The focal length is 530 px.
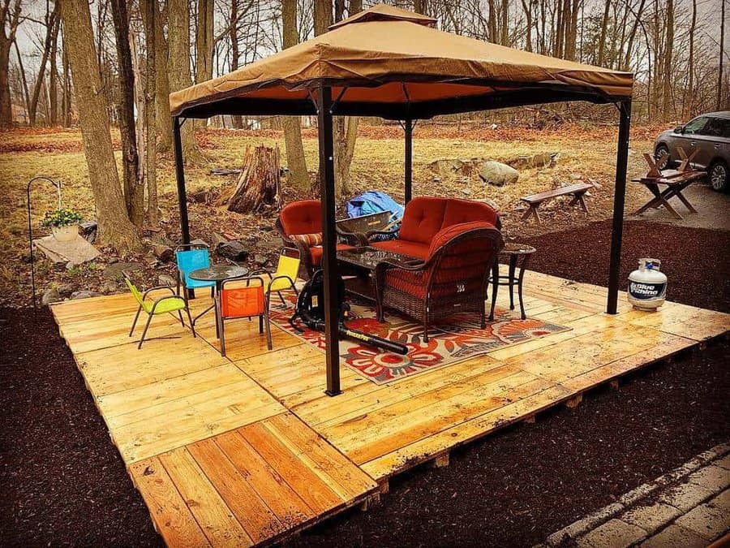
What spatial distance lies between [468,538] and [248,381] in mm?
1849

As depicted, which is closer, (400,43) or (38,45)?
(400,43)

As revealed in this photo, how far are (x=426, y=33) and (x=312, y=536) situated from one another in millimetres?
3501

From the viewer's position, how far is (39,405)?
11.8 ft

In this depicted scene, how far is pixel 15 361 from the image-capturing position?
4.35m

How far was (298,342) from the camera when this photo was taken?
4309mm

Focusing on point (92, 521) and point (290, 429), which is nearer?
point (92, 521)

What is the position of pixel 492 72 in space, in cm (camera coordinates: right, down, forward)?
(85, -134, 355)

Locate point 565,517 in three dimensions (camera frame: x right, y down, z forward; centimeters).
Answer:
(89, 107, 236)

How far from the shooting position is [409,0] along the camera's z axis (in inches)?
553

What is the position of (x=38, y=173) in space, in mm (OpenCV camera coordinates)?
(-5346, -1647, 8734)

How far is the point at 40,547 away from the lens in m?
2.28

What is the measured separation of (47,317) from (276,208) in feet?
14.5

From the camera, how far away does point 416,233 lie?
5.67 metres

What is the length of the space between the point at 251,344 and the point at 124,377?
970mm

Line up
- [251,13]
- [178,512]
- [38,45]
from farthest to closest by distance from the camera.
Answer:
[251,13]
[38,45]
[178,512]

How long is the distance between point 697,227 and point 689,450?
23.4 ft

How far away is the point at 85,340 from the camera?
4438mm

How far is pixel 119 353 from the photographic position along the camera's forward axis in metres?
4.14

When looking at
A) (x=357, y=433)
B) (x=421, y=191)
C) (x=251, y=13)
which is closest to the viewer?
(x=357, y=433)

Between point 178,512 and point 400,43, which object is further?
point 400,43

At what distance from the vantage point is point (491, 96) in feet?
18.2

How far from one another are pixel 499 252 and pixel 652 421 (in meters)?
1.71
